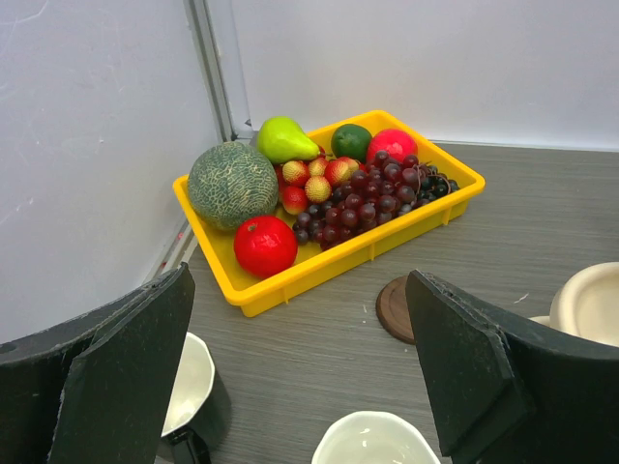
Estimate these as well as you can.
<question>Which way should the gripper move sideways to back away from the dark mug, left or right, from the camera's view?
A. right B. left</question>
<answer>A</answer>
<question>Which way should the gripper move sideways to back away from the dark mug, left or right, from the camera's view?
A. left B. right</question>
<answer>B</answer>
